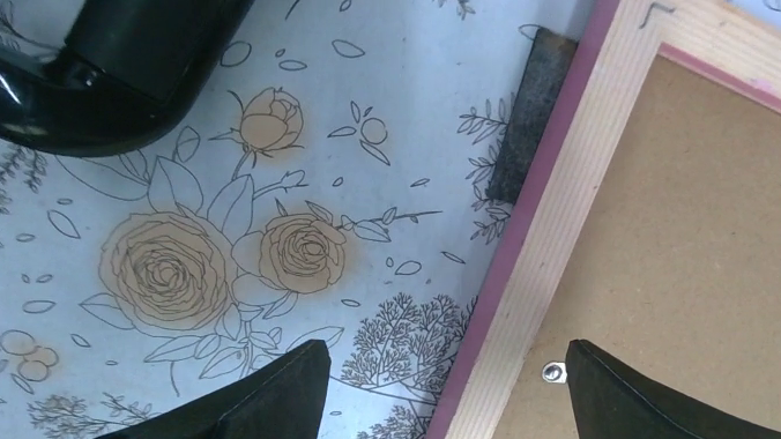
Sighting down the gripper, is the pale wooden strip at pixel column 630, row 46 within 4 centimetres of that line?
Answer: No.
In gripper-forward terms, how far away is the pale wooden strip at pixel column 630, row 46 from the tips, in cm?
Answer: 6.3 centimetres.
